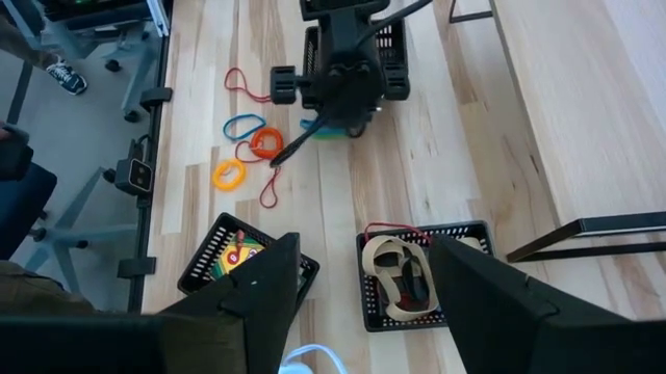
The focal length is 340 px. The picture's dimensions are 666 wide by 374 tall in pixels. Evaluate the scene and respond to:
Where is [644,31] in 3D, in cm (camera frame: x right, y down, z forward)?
(31.6, -16.0, 34.1)

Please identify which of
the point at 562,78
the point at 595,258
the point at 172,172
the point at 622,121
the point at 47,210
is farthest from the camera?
the point at 47,210

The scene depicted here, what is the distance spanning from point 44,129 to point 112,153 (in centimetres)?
47.5

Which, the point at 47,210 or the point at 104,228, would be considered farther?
the point at 47,210

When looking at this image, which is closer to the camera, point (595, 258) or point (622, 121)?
point (622, 121)

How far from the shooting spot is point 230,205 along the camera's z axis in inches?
20.15

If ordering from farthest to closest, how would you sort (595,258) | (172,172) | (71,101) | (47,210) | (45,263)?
(71,101)
(47,210)
(45,263)
(172,172)
(595,258)

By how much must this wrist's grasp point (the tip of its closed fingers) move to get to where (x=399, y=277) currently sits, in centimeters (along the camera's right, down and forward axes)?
(7.2, 9.5, 31.9)

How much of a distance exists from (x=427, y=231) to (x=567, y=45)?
24.8cm

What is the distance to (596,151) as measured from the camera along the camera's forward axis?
308 millimetres

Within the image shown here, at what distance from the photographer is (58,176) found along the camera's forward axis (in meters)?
1.582

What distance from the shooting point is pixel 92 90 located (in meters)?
1.742

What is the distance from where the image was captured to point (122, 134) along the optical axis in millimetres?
1605

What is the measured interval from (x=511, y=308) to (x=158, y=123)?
0.639m

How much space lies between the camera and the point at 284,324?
0.087 meters

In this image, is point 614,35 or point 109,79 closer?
point 614,35

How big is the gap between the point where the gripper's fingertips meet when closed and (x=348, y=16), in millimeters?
263

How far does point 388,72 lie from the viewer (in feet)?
1.480

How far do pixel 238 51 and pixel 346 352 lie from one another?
0.531m

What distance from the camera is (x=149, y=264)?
493 mm

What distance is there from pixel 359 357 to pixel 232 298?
40.0cm

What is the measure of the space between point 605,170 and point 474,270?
31.0 centimetres

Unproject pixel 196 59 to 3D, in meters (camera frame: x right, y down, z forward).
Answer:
(-0.256, -0.240, 0.624)

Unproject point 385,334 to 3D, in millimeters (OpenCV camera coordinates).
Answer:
(64, 181, 418)

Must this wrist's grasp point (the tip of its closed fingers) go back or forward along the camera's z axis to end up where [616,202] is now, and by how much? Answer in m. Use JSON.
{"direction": "forward", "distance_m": 0.181}

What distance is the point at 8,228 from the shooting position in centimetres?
95.3

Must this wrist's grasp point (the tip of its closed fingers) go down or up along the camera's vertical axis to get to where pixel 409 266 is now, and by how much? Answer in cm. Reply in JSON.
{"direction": "down", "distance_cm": 7.8}
